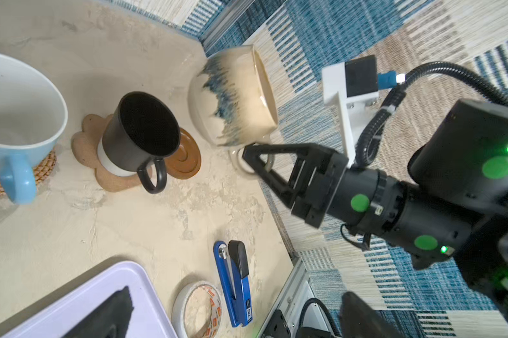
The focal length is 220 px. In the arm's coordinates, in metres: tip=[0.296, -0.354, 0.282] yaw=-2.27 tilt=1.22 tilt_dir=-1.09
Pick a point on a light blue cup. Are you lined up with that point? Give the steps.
Light blue cup: at (2, 105)
Where the gripper would land if it went straight down: (65, 324)
Gap right in the picture ≈ -0.140 m
Gap up in the picture ≈ 0.185 m
Picture right, in the arm's axes = (cos(yaw), sin(yaw)) = (cos(-2.27), sin(-2.27)) = (-0.644, -0.765)
Picture up, in the arm's axes = (-sin(yaw), cos(yaw)) = (0.765, -0.644)
Move = gap right × picture right + gap up × picture up = -0.140 × (-0.644, -0.765) + 0.185 × (0.765, -0.644) = (0.232, -0.012) m
Target = tip + move = (0.296, -0.354) + (0.232, -0.012) = (0.528, -0.366) m
Length of the move = √(0.232² + (-0.012)²) = 0.232 m
Lined up (within 0.02 m)? 0.232 ≥ 0.02, so no
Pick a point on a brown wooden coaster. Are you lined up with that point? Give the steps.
Brown wooden coaster: at (184, 162)
Where the gripper would land if it went straight down: (65, 324)
Gap right in the picture ≈ 0.107 m
Gap up in the picture ≈ 0.268 m
Picture right, in the arm's axes = (cos(yaw), sin(yaw)) = (cos(-2.27), sin(-2.27)) = (-0.644, -0.765)
Picture up, in the arm's axes = (-sin(yaw), cos(yaw)) = (0.765, -0.644)
Move = gap right × picture right + gap up × picture up = 0.107 × (-0.644, -0.765) + 0.268 × (0.765, -0.644) = (0.136, -0.254) m
Target = tip + move = (0.296, -0.354) + (0.136, -0.254) = (0.432, -0.608) m
Length of the move = √(0.136² + (-0.254)²) = 0.288 m
Lined up (within 0.02 m)? 0.288 ≥ 0.02, so no
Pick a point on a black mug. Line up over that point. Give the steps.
Black mug: at (136, 116)
Where the gripper would land if it went straight down: (65, 324)
Gap right in the picture ≈ -0.018 m (measured in the arm's xy plane; from this camera angle, the point appears right of the landing spot)
Gap up in the picture ≈ 0.246 m
Picture right, in the arm's axes = (cos(yaw), sin(yaw)) = (cos(-2.27), sin(-2.27)) = (-0.644, -0.765)
Picture up, in the arm's axes = (-sin(yaw), cos(yaw)) = (0.765, -0.644)
Move = gap right × picture right + gap up × picture up = -0.018 × (-0.644, -0.765) + 0.246 × (0.765, -0.644) = (0.200, -0.145) m
Target = tip + move = (0.296, -0.354) + (0.200, -0.145) = (0.496, -0.499) m
Length of the move = √(0.200² + (-0.145)²) = 0.247 m
Lined up before moving (within 0.02 m)? 0.247 ≥ 0.02, so no
